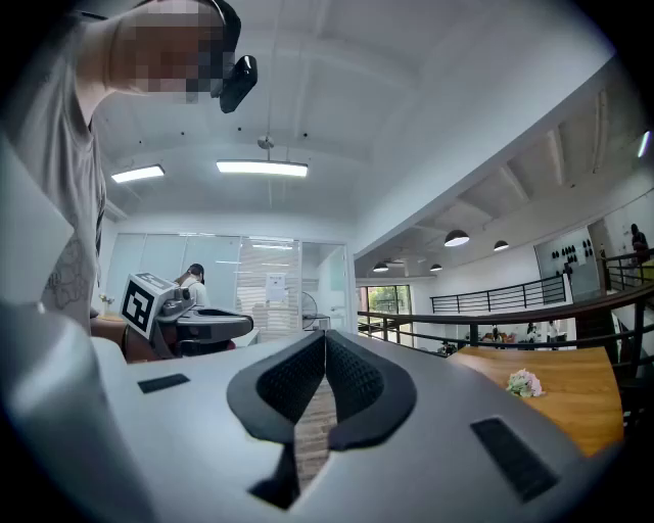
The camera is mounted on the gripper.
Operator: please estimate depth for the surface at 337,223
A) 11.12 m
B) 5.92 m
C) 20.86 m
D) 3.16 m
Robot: D
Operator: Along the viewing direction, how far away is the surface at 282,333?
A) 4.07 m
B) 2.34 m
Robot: B
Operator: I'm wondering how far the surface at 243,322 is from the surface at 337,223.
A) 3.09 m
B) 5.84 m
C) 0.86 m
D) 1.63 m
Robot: A
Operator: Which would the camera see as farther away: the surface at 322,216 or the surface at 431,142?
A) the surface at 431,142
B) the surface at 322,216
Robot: B
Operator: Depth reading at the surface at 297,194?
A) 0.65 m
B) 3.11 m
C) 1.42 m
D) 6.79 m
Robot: B
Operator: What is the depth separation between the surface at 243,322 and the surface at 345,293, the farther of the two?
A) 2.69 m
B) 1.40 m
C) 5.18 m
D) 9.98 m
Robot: A
